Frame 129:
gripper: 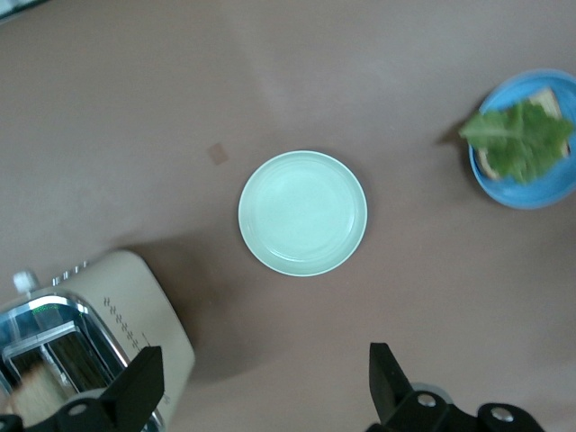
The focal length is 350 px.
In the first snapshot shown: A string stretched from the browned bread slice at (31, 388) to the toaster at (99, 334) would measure 9.8cm.
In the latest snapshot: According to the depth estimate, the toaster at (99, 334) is 41.1cm from the camera.
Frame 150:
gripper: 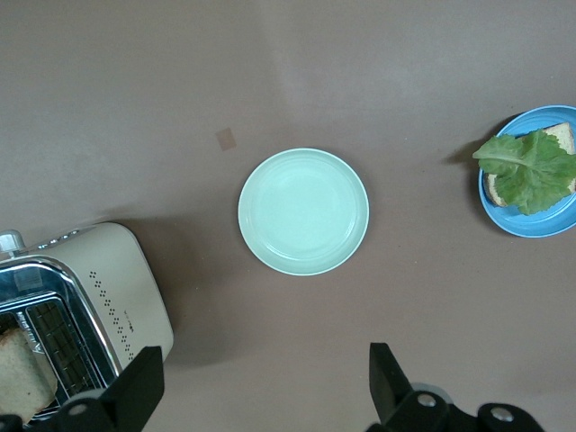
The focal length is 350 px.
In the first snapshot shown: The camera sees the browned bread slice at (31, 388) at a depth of 40.6cm.
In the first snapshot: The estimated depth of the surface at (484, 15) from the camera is 50.4cm.
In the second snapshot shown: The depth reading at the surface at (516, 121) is 50.3cm.
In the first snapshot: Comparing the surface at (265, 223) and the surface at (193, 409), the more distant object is the surface at (193, 409).
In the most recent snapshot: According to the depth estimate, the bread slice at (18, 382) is 40.1cm from the camera.
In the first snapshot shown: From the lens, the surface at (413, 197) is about 56.0cm away.
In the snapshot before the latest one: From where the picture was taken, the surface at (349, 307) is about 60.1cm away.
